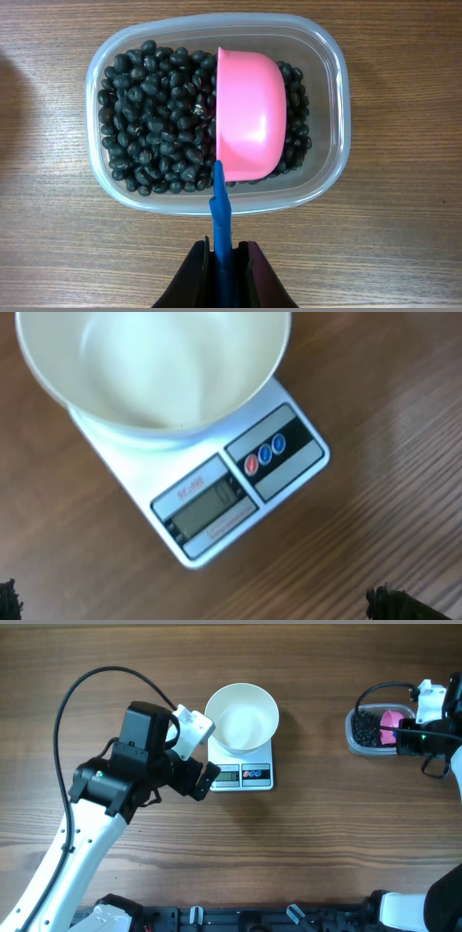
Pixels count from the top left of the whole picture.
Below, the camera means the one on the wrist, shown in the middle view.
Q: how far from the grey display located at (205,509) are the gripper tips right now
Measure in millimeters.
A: 198 mm
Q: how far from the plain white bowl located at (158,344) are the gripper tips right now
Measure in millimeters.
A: 245 mm
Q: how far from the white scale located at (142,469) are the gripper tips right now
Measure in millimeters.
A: 205 mm
